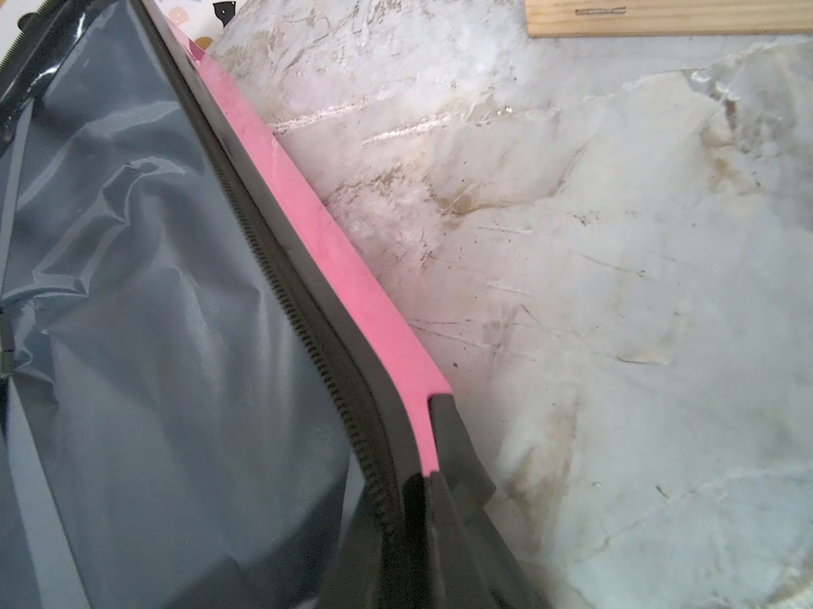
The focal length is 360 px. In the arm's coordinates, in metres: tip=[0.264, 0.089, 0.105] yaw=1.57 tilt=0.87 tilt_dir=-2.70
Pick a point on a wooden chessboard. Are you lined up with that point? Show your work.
Wooden chessboard: pixel (571, 5)
Spot straight below the gripper: (492, 454)
Gap right in the image ≈ 0.064 m
Gap up in the image ≈ 0.221 m
Image right, in the arm's axes = (cos(yaw), sin(yaw)) = (cos(1.57), sin(1.57)) = (0.001, 1.000)
Image up, in the arm's axes = (-sin(yaw), cos(yaw)) = (-1.000, 0.001)
Move = gap right * image right + gap up * image up = 0.064 * (0.001, 1.000) + 0.221 * (-1.000, 0.001) = (-0.221, 0.064) m
Target = tip + move = (0.264, 0.089) + (-0.221, 0.064) = (0.043, 0.153) m
Length of the move = sqrt((-0.221)^2 + 0.064^2) = 0.230 m
Lined up (within 0.02 m)? 0.230 >= 0.02, so no
